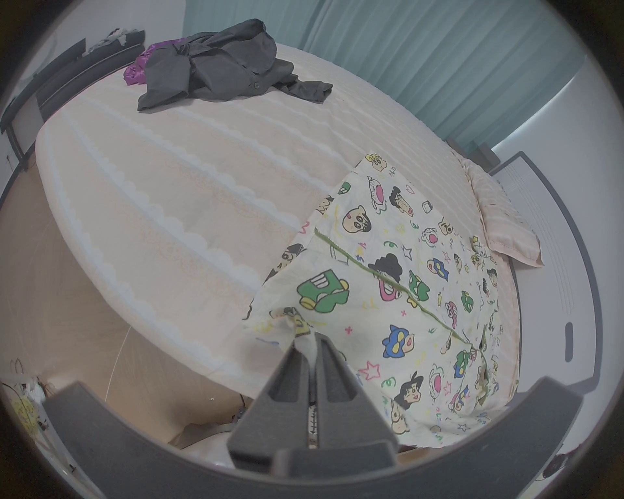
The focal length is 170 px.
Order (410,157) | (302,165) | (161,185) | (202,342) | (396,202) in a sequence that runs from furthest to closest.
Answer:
(410,157) → (396,202) → (302,165) → (161,185) → (202,342)

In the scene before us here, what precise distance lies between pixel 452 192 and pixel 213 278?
0.671 meters

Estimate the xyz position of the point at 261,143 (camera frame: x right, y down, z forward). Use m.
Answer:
(-0.072, -0.153, 0.212)

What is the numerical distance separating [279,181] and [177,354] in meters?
0.213

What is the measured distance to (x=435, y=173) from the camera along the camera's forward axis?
1.428 ft

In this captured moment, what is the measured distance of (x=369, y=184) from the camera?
0.799ft

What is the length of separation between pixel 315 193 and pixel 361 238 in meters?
0.082

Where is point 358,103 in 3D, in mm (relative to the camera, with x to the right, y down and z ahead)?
(160, -490, 440)

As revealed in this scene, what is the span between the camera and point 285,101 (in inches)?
11.20

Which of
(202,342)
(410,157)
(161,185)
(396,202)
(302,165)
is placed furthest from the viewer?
(410,157)

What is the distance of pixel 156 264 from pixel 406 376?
293mm

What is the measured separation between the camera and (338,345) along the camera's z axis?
0.477 ft

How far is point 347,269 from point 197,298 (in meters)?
0.146

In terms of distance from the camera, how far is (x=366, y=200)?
0.233 meters

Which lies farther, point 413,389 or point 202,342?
point 413,389

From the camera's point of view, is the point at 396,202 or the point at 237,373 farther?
the point at 396,202

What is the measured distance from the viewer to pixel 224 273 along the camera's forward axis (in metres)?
0.137

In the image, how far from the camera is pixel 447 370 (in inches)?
6.95

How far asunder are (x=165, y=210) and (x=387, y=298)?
0.259 metres

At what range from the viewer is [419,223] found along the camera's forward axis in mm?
275

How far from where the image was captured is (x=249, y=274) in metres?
0.145

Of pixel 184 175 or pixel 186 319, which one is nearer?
pixel 186 319

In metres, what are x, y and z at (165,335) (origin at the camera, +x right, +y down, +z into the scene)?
(-0.125, 0.074, 0.106)
